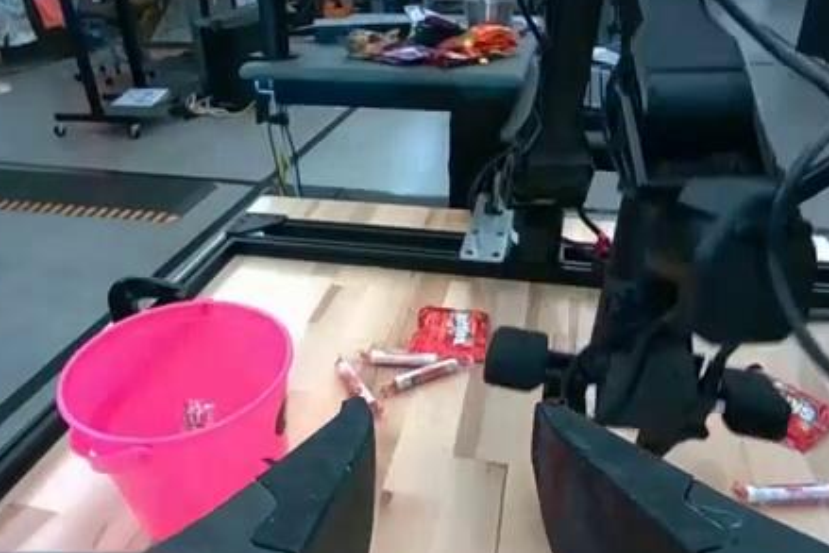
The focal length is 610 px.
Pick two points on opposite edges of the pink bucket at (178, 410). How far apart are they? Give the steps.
Actual size ~ 14.6 cm
Edges: (97, 470), (279, 321)
Apparent size = sqrt((279 - 97)**2 + (470 - 321)**2) = 235 px
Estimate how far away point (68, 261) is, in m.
2.61
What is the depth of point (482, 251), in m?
0.71
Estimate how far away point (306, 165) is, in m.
3.40
